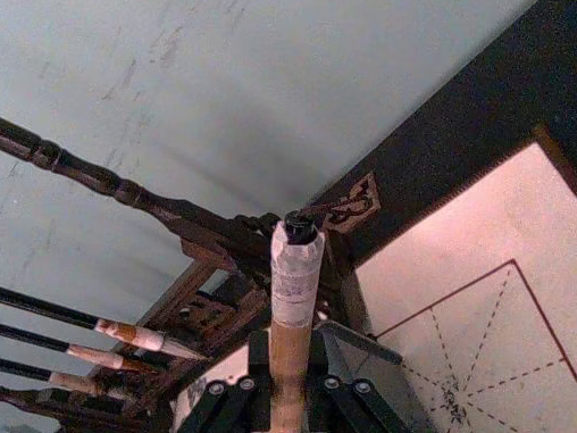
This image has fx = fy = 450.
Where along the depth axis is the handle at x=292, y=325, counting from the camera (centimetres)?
14.1 centimeters or so.
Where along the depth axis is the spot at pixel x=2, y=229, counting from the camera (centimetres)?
39.0 centimeters or so.
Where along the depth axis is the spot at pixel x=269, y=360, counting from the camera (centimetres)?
15.1 centimeters or so.
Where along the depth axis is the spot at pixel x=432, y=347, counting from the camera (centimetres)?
23.8 centimeters or so.
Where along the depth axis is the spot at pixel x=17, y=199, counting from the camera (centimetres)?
36.5 centimeters or so.
